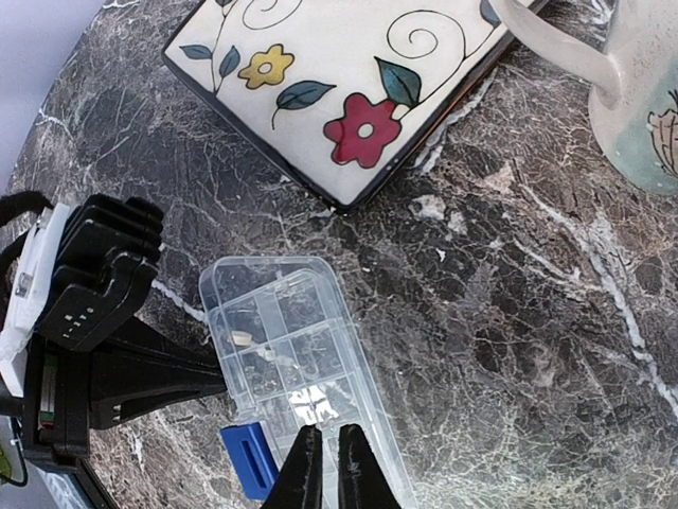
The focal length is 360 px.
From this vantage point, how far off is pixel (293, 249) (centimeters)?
Approximately 18.4cm.
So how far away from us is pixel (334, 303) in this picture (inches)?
6.7in.
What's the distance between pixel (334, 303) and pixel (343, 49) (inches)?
Roughly 5.3in in a straight line.
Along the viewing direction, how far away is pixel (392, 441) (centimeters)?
I'd estimate 15.4cm.
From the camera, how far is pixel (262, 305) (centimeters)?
The depth is 18.0cm.
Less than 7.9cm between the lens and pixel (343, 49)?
no
